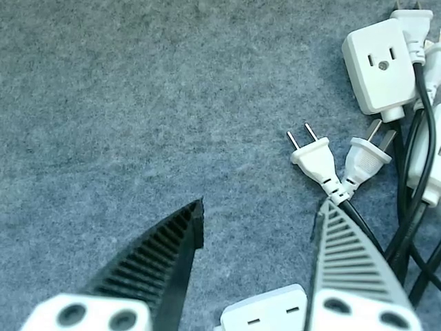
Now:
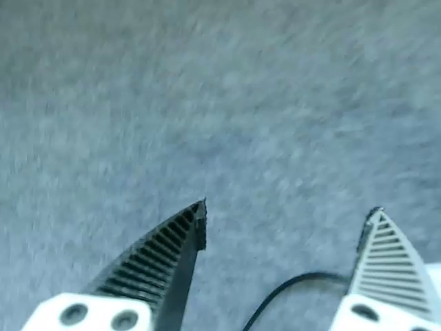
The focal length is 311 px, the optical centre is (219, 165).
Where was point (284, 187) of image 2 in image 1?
[104, 246]
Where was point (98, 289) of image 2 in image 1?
on the gripper
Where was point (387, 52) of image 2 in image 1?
[182, 93]
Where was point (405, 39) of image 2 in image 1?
[195, 79]
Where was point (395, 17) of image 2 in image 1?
[184, 59]
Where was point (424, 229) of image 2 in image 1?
[238, 262]
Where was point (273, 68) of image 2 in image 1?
[79, 121]
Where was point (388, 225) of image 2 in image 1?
on the gripper
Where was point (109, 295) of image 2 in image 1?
on the gripper
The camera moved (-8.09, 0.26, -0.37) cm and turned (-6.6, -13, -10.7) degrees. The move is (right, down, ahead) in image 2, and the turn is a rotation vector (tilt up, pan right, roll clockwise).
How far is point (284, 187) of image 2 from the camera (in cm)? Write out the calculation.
In image 1: (104, 246)
Lens distortion: small
Without the rotation = (104, 246) rotated by (6.6, 13, 10.7) degrees = (172, 191)
Disparity in x = 172 - 284 = -112 px
Pixels from centre = 172 - 219 = -47 px
Depth = (focal length * move right - pixels from centre * move ahead) / disparity = (311 * (-8.09) - (-47) * (-0.37)) / (-112) = (-2515.99 - 17.39) / (-112) = -2533.38 / (-112) = 22.6 cm
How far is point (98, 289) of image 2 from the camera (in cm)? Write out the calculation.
In image 1: it moves with the camera, so can't triangulate
Depth by eye ~ 8.2 cm
